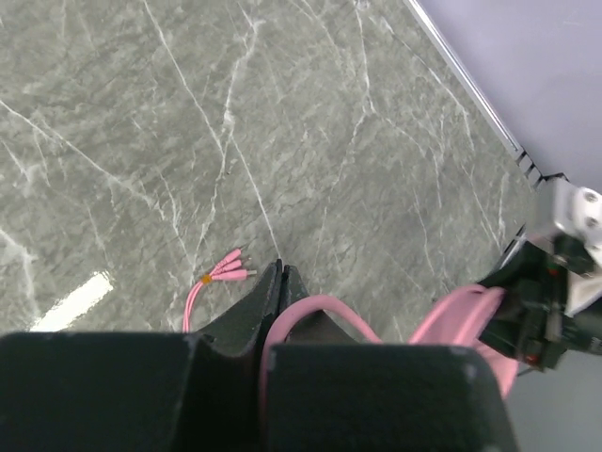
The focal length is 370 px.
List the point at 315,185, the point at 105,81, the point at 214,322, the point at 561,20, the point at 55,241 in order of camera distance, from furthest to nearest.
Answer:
the point at 561,20, the point at 315,185, the point at 105,81, the point at 55,241, the point at 214,322

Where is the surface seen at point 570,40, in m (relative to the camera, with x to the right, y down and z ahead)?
(0.399, -0.276, 0.538)

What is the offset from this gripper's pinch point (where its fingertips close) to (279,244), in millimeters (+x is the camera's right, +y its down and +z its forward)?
(-19, 2, 316)

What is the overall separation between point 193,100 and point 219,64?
0.06 m

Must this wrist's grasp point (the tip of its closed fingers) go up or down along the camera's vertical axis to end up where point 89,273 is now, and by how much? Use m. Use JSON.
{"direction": "down", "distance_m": 0.030}

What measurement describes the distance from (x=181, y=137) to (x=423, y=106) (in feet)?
1.23

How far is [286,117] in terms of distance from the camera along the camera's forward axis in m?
0.49

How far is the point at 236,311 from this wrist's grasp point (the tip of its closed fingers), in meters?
0.06

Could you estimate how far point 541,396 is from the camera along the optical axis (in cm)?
60.0

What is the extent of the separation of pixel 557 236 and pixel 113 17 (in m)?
0.49

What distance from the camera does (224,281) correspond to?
0.43 m

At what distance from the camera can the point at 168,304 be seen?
1.342 ft

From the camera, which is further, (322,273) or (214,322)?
(322,273)

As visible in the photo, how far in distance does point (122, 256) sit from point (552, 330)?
1.293 feet

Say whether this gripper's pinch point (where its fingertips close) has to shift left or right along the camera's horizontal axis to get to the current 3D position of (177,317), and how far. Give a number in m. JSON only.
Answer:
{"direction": "left", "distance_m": 0.131}

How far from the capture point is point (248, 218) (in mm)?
454

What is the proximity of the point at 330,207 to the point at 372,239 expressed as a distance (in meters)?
0.08

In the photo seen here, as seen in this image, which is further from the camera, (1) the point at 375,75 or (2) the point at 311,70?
(1) the point at 375,75

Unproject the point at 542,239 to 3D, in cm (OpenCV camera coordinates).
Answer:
(14.5, 0.7, 21.9)

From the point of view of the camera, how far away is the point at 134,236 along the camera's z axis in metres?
0.40

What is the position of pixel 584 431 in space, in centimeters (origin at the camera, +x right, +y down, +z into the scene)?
(49.1, 35.0, 62.9)

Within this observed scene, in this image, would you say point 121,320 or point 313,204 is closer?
point 121,320

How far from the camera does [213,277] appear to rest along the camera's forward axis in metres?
0.42

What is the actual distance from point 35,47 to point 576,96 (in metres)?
0.75

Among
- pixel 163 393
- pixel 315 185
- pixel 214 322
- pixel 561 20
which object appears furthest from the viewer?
pixel 561 20

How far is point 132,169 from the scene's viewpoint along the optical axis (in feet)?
1.35

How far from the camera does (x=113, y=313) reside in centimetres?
38.7
